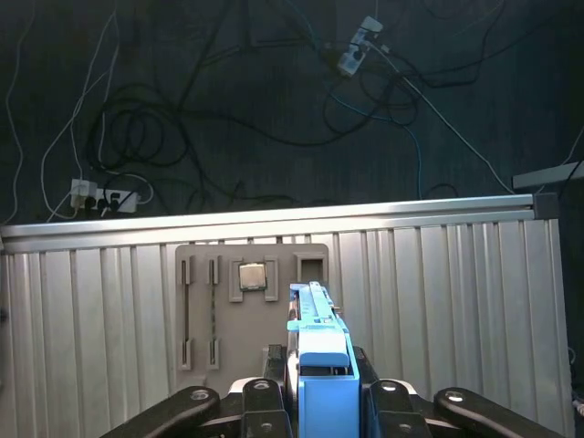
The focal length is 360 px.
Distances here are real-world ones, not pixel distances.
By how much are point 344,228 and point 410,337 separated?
181mm

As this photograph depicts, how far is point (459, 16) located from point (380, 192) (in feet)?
2.422

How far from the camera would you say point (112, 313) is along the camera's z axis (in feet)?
1.594

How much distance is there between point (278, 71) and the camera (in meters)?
1.319

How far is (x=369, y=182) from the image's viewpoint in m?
1.340

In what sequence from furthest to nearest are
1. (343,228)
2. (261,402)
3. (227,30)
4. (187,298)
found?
(227,30), (343,228), (187,298), (261,402)

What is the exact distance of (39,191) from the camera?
49.18 inches

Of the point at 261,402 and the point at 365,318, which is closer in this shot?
the point at 261,402

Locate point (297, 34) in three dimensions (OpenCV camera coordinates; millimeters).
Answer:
(19, -696, 1322)

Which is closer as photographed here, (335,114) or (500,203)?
(500,203)

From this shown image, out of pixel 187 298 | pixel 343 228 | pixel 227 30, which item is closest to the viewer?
pixel 187 298

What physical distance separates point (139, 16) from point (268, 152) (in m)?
0.675

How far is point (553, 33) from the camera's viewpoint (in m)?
1.377

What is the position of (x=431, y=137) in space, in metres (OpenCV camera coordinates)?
(0.524, -0.324, 1.355)

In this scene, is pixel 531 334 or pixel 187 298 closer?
pixel 187 298

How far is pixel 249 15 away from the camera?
130.8 cm

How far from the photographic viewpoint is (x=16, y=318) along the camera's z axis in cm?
47.7

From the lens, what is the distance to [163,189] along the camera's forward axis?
1.282 meters

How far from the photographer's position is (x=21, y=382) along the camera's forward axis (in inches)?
18.70

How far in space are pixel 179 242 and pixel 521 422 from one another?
454mm

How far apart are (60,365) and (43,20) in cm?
134.2

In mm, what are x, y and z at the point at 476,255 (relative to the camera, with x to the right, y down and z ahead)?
(269, 46, 523)

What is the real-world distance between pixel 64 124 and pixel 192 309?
113.5 cm
